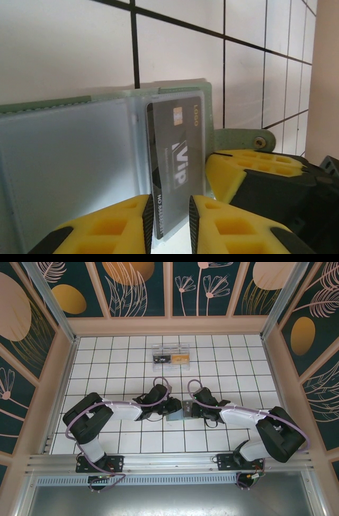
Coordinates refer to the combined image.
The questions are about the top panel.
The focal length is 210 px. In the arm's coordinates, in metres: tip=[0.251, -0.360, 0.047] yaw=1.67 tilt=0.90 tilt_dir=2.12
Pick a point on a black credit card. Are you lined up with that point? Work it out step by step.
Black credit card: at (177, 153)
Spot straight below the gripper: (127, 186)
Offset right in the picture ≈ 0.037 m
Offset up in the picture ≈ 0.012 m
Picture right, in the arm's axes = (cos(yaw), sin(yaw)) = (cos(1.67), sin(1.67)) = (-0.099, 0.995)
Picture up, in the arm's axes = (-sin(yaw), cos(yaw)) = (-0.995, -0.099)
Move = offset right × picture right + offset up × picture up = 0.037 × (-0.099, 0.995) + 0.012 × (-0.995, -0.099) = (-0.016, 0.036) m
Target = tip + move = (0.251, -0.360) + (-0.016, 0.036) = (0.235, -0.324) m
Distance to move = √((-0.016)² + 0.036²) = 0.039 m
Lined up (within 0.02 m)? 0.039 ≥ 0.02, so no
